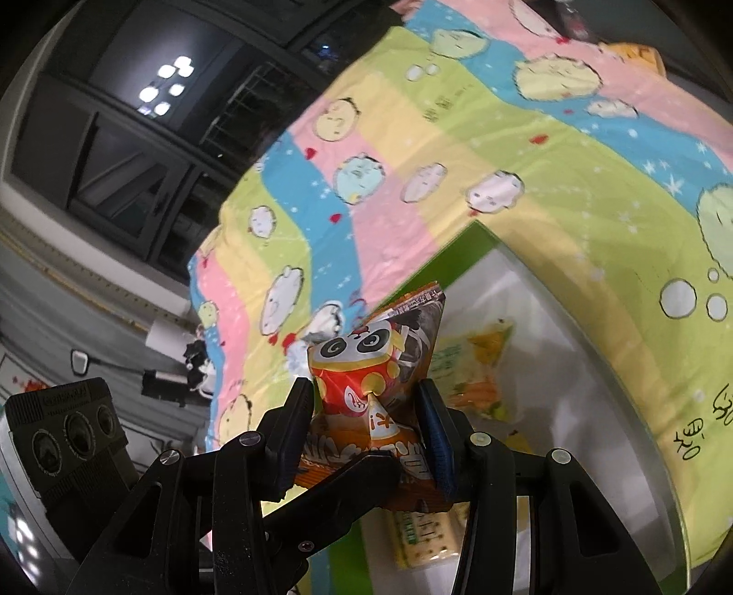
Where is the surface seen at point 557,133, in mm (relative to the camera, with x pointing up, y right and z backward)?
(219, 236, -232)

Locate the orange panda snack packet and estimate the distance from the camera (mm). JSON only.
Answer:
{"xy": [380, 380], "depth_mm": 98}

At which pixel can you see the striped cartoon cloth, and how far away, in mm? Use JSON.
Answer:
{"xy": [573, 151], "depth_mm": 209}

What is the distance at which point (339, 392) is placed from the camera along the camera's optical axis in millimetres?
100

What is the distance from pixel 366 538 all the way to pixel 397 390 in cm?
15.4

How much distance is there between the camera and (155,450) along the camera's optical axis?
171.3 centimetres

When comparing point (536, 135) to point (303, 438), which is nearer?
point (303, 438)

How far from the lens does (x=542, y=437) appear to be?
14.5 centimetres

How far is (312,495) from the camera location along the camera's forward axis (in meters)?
0.070

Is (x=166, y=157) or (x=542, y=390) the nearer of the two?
(x=542, y=390)

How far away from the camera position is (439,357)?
0.210 metres

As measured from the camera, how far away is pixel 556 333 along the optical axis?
16.9 cm

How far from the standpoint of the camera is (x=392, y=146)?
1.503 feet

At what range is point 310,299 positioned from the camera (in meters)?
0.487

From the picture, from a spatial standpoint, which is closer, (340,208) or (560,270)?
(560,270)

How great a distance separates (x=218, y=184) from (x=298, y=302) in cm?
94.7

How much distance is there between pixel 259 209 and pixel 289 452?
62.3 centimetres

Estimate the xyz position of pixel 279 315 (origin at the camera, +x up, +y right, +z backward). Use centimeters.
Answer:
(-0.5, -17.1, -55.5)

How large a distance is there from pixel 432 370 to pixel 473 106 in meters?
0.447
